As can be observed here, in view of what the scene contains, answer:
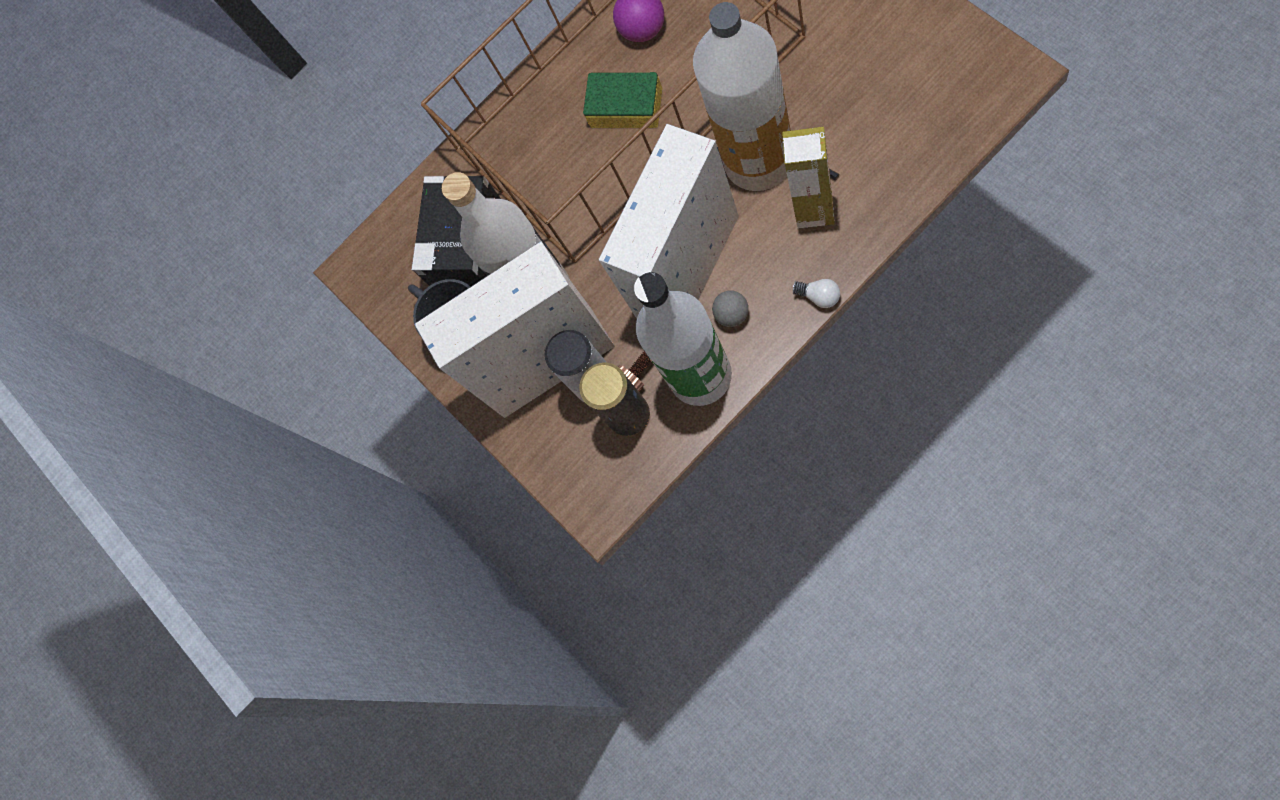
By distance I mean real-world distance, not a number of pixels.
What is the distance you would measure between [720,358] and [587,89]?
0.419 m

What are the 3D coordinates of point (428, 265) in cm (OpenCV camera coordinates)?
(-25.7, -16.3, 142.2)

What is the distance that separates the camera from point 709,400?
1363 mm

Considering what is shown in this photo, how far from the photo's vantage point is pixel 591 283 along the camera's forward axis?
144.7 cm

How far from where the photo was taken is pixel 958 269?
2.216m

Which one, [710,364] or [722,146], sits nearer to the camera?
[710,364]

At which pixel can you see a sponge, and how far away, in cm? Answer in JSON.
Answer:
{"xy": [622, 99], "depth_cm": 146.0}

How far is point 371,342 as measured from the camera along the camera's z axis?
7.983ft

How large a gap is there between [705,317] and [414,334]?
448mm

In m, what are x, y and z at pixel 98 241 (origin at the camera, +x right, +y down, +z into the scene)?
(-1.220, -0.357, 2.641)

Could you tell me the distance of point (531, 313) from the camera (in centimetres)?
122.5

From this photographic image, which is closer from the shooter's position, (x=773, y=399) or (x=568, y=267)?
(x=568, y=267)

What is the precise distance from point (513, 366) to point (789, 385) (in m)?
1.008

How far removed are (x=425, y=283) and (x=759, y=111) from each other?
0.495 meters

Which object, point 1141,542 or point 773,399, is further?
point 773,399

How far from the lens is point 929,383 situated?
217.2 centimetres

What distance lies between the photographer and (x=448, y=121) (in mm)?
2532

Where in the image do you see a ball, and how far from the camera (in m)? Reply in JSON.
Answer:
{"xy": [638, 19], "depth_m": 1.463}

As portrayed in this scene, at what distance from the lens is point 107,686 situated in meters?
2.358
